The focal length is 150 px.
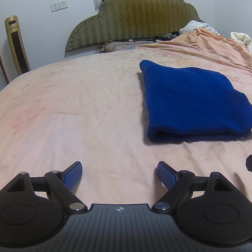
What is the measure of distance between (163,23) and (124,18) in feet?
1.597

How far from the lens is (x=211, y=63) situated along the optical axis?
0.467 metres

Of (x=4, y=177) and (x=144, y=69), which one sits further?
(x=144, y=69)

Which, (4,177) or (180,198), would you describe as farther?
(4,177)

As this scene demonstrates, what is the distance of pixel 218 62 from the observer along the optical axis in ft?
1.555

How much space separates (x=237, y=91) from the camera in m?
0.213

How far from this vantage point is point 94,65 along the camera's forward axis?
51.8cm

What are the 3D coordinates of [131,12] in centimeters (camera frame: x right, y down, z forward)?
(7.7, -121.3, 120.0)

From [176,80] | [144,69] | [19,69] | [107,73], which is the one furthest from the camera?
[19,69]

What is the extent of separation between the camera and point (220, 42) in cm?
62.3

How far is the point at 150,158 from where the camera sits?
16.8 centimetres

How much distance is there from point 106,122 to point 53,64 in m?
0.649

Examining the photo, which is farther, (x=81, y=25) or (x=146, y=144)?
(x=81, y=25)

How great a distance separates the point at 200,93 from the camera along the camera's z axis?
0.762 feet

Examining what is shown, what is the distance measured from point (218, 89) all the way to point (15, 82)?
0.802 m

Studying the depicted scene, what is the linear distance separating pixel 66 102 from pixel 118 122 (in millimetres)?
148

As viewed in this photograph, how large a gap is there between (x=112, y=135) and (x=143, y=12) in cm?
164.8

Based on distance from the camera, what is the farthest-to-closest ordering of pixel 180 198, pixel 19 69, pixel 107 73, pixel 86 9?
pixel 86 9 > pixel 19 69 > pixel 107 73 > pixel 180 198

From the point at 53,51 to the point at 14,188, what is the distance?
5.060ft

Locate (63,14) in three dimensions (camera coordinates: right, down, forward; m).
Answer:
(-0.605, -1.117, 1.010)

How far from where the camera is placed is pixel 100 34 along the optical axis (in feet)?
4.119

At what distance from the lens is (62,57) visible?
1281 mm

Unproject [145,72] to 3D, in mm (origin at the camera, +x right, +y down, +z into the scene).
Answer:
(42, -117, 301)
